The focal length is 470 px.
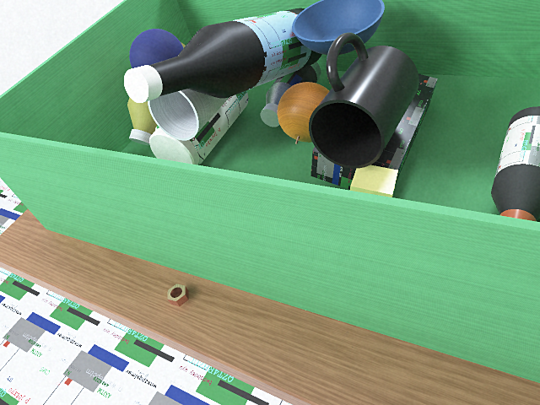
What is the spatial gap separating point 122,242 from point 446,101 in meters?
0.435

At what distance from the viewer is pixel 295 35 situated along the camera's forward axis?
0.543m

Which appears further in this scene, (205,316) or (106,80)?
(106,80)

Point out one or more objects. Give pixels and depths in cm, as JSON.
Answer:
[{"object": "mug", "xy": [366, 89], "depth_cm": 42.1}, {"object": "bottle", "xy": [226, 59], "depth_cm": 46.5}, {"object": "bowl", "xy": [337, 23], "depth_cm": 57.9}, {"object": "nut", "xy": [179, 299], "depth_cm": 47.6}]

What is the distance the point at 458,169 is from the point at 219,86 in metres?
0.273

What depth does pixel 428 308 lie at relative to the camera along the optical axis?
0.344 meters

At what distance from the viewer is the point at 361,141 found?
1.579 feet

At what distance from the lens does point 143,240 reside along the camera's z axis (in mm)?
501

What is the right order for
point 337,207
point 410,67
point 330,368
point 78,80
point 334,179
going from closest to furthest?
1. point 337,207
2. point 330,368
3. point 410,67
4. point 334,179
5. point 78,80

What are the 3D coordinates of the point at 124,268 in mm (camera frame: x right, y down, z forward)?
(-168, 76, 540)

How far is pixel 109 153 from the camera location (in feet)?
1.309

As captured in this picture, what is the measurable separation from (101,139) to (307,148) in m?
0.300

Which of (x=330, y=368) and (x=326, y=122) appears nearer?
(x=330, y=368)

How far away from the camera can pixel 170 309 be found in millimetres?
483

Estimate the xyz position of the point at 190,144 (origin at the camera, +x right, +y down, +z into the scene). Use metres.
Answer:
(-0.100, -0.072, 0.585)

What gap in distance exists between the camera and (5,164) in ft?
1.707

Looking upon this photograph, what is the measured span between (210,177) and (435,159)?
29.7cm

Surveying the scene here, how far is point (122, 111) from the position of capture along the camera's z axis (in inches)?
27.47
